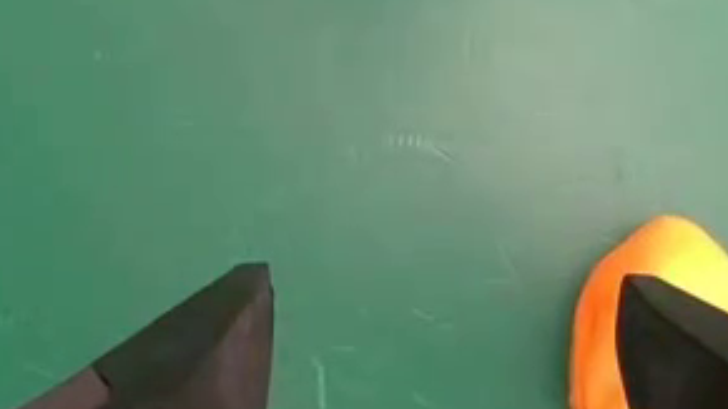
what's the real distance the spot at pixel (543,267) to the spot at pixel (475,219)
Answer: approx 0.025 m
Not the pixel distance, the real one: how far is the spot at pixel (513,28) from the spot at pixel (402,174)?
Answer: Roughly 0.059 m.
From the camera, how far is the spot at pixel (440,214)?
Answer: Maybe 0.257 m.
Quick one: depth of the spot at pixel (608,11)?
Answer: Depth: 0.254 m.
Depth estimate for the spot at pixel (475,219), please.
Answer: Estimated at 0.256 m.
